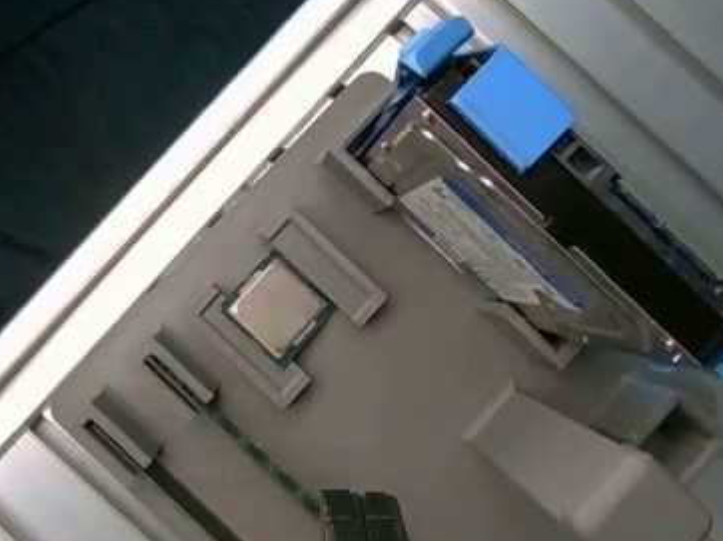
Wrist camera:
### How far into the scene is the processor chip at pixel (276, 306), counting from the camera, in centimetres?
About 33.6 cm

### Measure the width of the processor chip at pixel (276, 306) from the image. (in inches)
About 1.4 in

